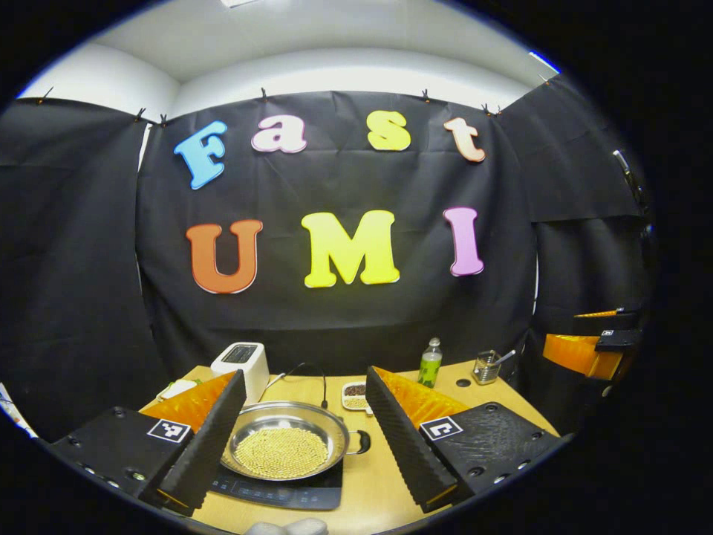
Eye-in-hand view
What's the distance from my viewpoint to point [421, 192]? 839 millimetres.
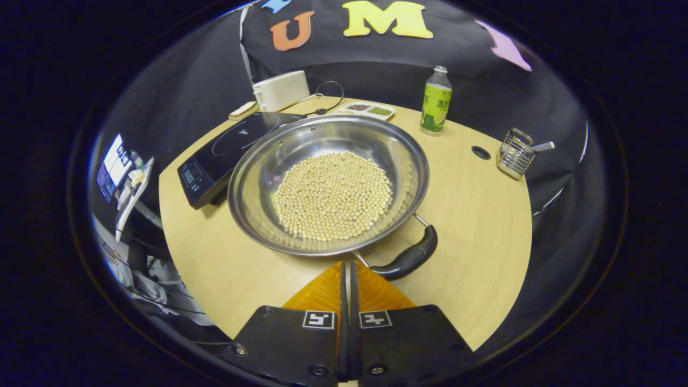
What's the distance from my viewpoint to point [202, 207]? 287 millimetres.
